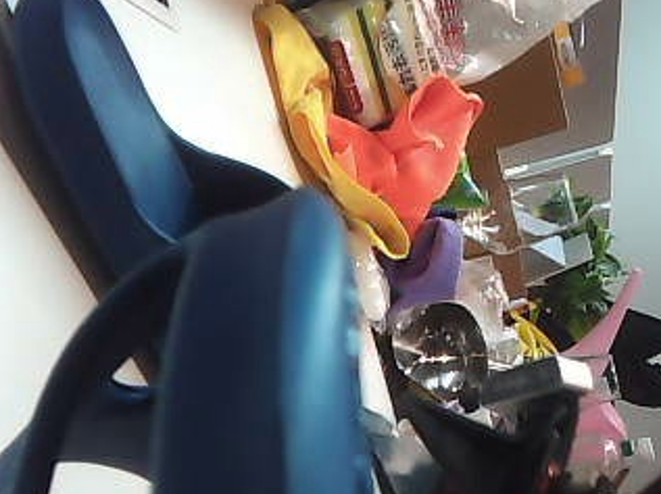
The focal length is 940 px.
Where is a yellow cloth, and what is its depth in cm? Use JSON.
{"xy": [301, 76], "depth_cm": 81.1}
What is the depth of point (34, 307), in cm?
39.5
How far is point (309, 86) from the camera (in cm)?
82.0
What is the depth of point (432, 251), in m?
0.912
